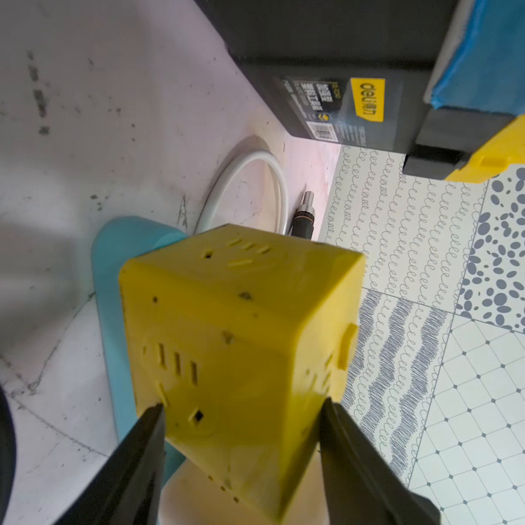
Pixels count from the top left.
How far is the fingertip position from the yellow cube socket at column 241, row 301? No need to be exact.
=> About 5 cm.
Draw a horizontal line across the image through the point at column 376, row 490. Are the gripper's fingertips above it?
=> Yes.
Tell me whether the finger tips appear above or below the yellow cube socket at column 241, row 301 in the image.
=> Below.
